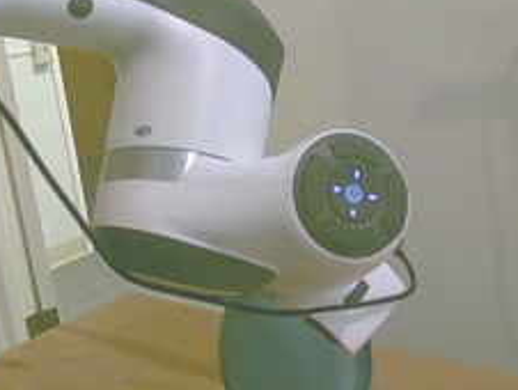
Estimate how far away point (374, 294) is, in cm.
62.5
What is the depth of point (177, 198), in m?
0.49
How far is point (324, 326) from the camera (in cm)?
61.3
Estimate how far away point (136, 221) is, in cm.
49.2
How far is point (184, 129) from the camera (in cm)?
50.1
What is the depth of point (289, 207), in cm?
47.0
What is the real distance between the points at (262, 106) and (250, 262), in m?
0.10
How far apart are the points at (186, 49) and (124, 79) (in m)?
0.04
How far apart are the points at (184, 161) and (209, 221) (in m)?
0.04
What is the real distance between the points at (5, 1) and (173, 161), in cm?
12.1
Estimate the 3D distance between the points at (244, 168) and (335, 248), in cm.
6.6
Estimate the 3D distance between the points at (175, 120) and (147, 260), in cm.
7.9
